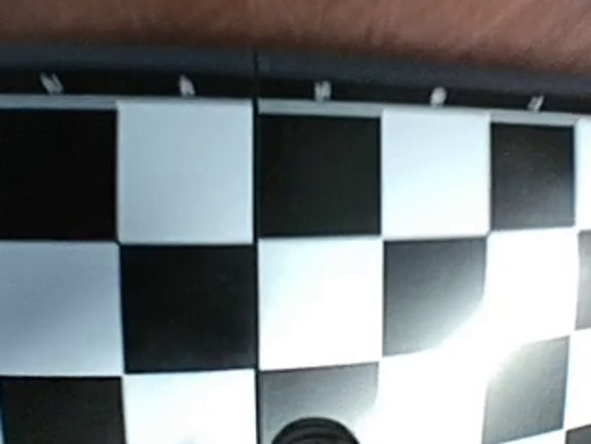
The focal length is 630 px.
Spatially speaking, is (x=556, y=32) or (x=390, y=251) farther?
(x=556, y=32)

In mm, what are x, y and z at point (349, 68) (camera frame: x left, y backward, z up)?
(-13, -153, 38)

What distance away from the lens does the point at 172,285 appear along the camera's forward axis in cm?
14.6

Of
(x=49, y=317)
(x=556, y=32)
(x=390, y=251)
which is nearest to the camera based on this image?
(x=49, y=317)

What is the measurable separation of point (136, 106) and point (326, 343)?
0.241ft

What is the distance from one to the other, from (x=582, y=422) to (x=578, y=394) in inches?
0.41

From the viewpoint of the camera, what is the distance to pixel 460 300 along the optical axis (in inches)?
6.52

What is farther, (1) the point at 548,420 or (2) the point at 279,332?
(1) the point at 548,420

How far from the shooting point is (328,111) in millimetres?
153

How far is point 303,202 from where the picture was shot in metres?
0.15

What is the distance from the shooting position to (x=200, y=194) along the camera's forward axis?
14.6 centimetres

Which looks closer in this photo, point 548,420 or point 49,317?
point 49,317

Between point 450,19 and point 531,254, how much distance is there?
7.3cm

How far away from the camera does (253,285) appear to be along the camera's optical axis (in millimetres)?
151

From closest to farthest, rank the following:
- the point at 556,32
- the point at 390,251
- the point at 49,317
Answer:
the point at 49,317 → the point at 390,251 → the point at 556,32

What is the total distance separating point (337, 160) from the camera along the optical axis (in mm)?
154

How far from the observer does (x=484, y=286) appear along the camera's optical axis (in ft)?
0.55

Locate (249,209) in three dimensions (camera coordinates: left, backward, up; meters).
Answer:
(0.011, -0.149, 0.003)

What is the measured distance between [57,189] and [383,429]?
10.2 centimetres

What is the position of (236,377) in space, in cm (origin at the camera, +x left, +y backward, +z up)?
(1.4, -15.1, -3.8)

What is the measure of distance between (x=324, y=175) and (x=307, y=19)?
0.151ft

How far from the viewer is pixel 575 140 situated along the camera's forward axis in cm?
17.3
